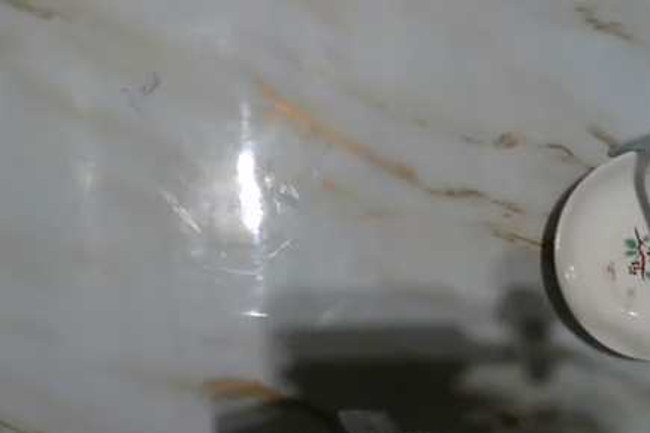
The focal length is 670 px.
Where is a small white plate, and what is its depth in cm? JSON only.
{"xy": [613, 282], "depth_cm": 34.0}
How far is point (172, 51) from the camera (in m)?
0.35
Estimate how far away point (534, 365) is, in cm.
34.7
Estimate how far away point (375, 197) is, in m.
0.35
